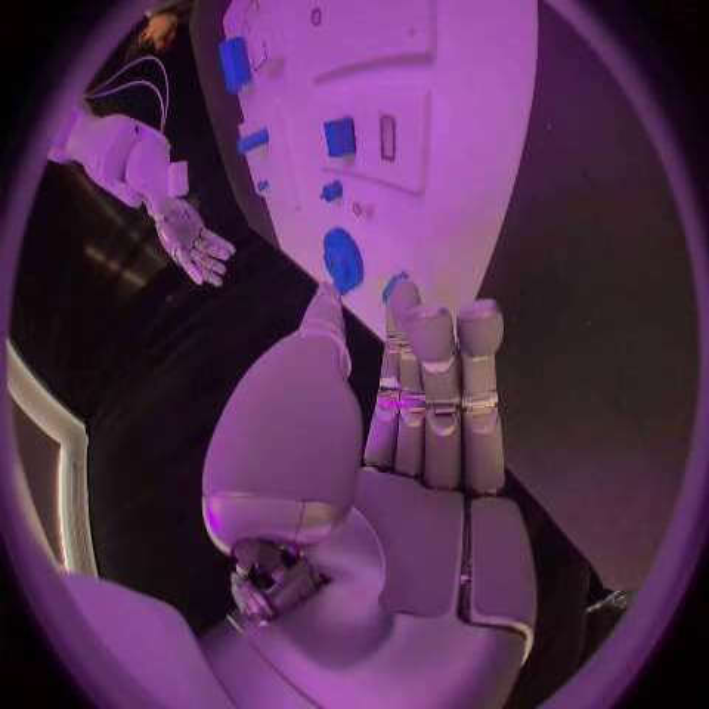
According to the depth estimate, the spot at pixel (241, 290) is 1251 mm from the camera.
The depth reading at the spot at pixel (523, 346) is 117 mm.
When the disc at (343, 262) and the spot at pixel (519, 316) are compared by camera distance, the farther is the disc at (343, 262).
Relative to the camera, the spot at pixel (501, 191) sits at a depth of 77 mm.
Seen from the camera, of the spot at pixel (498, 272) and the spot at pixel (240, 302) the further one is the spot at pixel (240, 302).
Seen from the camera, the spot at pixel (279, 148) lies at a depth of 183 mm.
